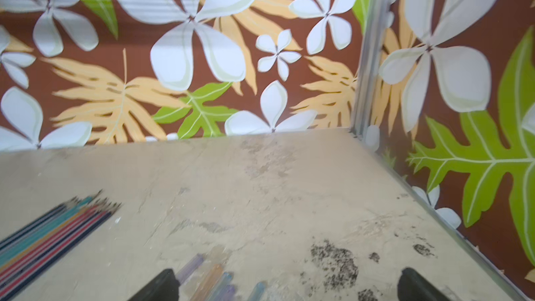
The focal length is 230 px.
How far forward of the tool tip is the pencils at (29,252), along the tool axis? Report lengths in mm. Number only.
110
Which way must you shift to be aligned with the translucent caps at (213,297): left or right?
left
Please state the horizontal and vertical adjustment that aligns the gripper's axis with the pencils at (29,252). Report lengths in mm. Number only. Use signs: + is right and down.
(-283, 113)
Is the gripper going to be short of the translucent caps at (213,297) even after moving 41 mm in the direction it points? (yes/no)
yes
